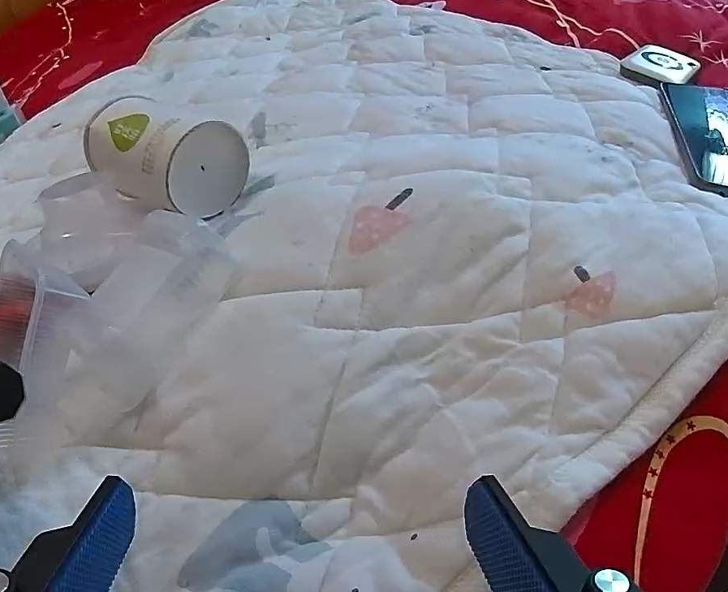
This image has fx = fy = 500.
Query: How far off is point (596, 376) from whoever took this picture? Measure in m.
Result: about 0.14 metres
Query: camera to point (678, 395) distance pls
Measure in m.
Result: about 0.13 metres
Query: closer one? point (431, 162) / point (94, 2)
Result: point (431, 162)
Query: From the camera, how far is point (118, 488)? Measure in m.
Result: about 0.10 metres
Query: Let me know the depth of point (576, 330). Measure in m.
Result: about 0.16 metres
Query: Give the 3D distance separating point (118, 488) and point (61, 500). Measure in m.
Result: about 0.09 metres
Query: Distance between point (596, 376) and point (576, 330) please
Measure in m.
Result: about 0.02 metres
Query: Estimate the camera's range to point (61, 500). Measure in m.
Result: about 0.15 metres
